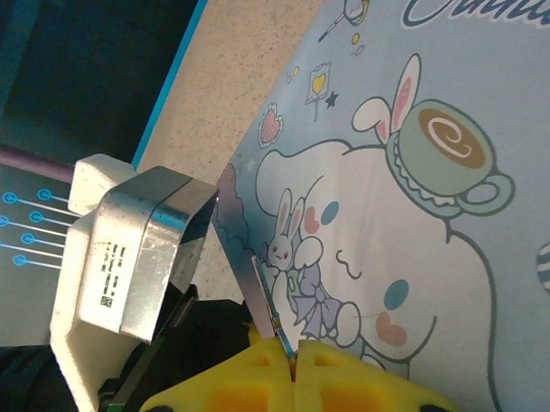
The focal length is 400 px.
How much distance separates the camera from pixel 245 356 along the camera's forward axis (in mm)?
81

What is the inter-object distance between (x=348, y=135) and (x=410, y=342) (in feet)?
0.209

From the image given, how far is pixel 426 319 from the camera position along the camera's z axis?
0.085 meters

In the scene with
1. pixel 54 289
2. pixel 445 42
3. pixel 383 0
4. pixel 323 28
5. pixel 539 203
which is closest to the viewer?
pixel 539 203

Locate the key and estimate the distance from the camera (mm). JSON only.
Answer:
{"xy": [275, 319], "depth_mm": 123}

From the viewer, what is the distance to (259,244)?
14.3cm

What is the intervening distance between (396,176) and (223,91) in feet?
1.105

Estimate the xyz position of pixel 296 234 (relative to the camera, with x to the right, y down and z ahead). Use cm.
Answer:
(0.7, 0.9, 12.9)

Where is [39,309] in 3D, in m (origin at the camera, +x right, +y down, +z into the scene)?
(-0.387, 0.171, 0.659)

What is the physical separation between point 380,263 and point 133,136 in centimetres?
60.5

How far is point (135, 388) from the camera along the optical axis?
0.403 feet

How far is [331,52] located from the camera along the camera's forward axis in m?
0.143

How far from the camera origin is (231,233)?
0.529ft

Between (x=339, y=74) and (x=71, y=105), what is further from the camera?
(x=71, y=105)

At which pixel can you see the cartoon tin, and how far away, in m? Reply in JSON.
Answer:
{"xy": [450, 170], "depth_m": 0.091}

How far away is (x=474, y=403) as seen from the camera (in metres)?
0.072

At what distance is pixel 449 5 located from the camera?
105mm

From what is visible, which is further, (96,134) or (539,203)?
(96,134)

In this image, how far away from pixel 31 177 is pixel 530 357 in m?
0.656
